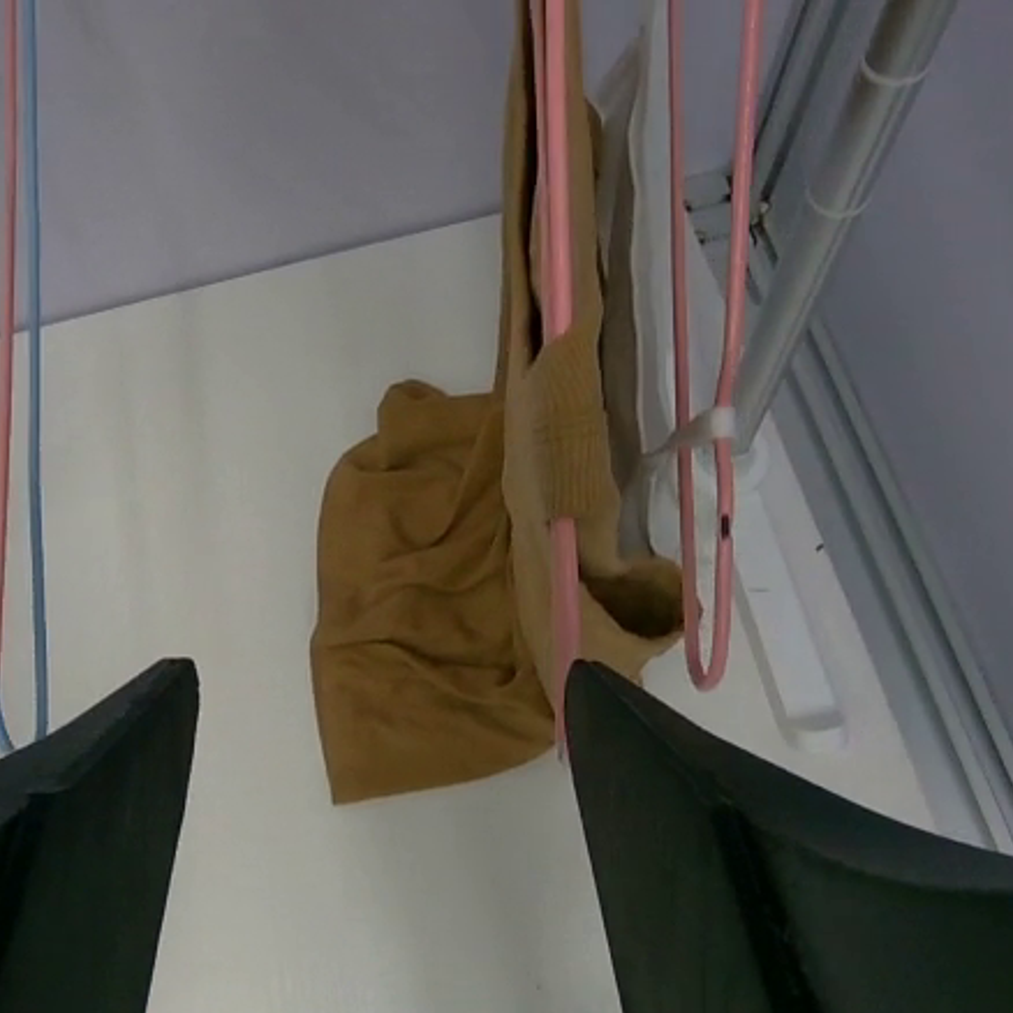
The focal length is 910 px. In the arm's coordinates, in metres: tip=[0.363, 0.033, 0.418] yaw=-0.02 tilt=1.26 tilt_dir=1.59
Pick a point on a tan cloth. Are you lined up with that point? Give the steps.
Tan cloth: pixel (433, 646)
Spot straight below the gripper: (469, 861)
Error right in the image ≈ -0.016 m
Error up in the image ≈ 0.124 m
Image right, in the arm's axes = (cos(yaw), sin(yaw)) = (cos(-0.02), sin(-0.02)) = (1.000, -0.020)
Image up, in the arm's axes = (-sin(yaw), cos(yaw)) = (0.020, 1.000)
Move = error right · image right + error up · image up = -0.016 · (1.000, -0.020) + 0.124 · (0.020, 1.000) = (-0.014, 0.124) m
Goal = tip + move = (0.363, 0.033) + (-0.014, 0.124) = (0.349, 0.157) m
Distance to move = √((-0.014)² + 0.124²) = 0.125 m
Lined up (within 0.02 m)? 0.125 ≥ 0.02, so no
